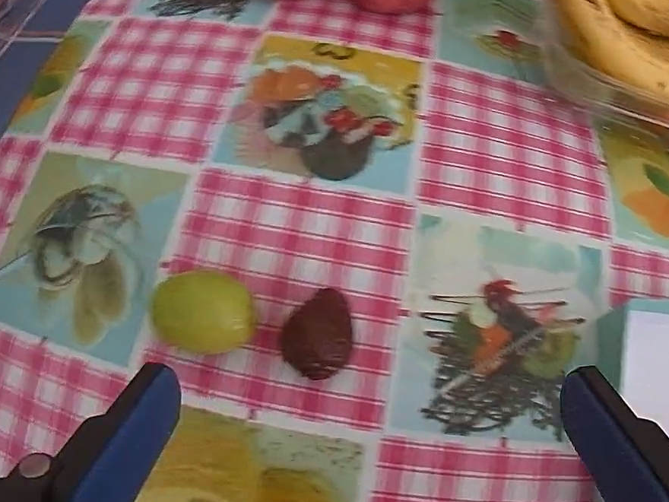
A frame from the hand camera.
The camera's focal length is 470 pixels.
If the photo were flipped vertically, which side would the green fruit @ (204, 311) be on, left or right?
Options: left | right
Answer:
left
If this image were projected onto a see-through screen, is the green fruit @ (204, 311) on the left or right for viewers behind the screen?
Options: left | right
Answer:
right
